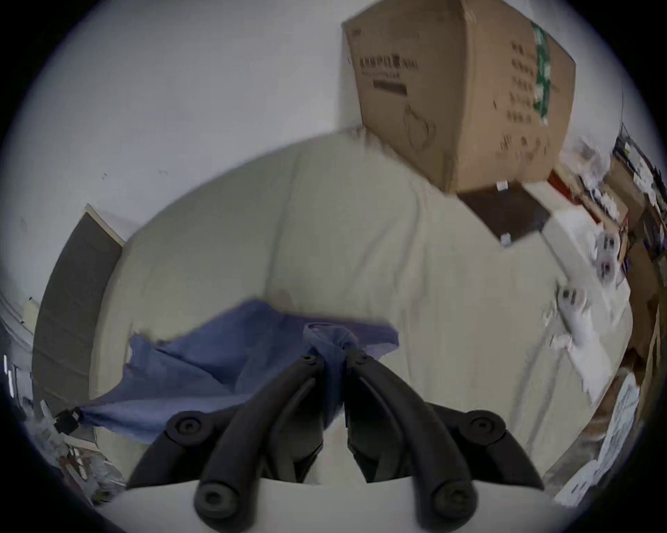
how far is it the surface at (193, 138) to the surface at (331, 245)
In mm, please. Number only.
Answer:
796
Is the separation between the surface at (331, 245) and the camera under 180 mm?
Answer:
No.
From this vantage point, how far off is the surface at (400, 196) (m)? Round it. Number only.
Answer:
0.40
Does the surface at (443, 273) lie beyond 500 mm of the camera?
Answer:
No.
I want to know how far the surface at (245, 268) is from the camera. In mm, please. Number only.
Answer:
368
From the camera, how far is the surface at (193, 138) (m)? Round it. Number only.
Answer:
0.57
